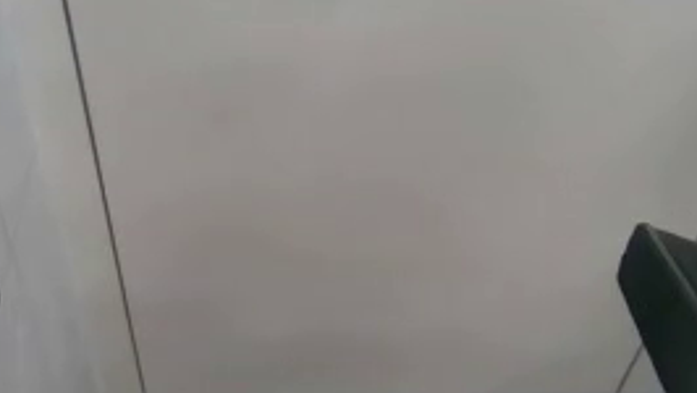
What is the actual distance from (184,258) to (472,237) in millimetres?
190

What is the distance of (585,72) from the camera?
0.488m

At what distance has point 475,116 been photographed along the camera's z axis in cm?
50.1

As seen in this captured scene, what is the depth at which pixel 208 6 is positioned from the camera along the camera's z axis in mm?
426

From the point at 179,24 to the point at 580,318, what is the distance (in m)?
0.381

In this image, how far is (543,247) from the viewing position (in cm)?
59.1

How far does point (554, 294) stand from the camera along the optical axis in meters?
0.628

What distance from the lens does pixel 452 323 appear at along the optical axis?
0.640 meters

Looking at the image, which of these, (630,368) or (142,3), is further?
(630,368)

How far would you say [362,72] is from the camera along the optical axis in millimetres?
468

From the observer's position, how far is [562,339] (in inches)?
26.29

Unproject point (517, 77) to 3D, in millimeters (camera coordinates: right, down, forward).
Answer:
(89, -63, 485)

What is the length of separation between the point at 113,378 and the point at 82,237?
0.537 ft

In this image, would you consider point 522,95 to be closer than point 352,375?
Yes

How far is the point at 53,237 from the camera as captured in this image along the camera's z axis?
0.503 meters

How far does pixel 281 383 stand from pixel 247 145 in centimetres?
25.6

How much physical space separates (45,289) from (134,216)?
7.2 cm

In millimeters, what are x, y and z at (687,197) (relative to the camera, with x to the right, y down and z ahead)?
(213, 3, 572)

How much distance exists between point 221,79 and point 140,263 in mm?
160

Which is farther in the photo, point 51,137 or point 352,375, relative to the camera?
point 352,375

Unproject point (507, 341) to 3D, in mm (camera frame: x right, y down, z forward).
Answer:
(119, 112, 663)
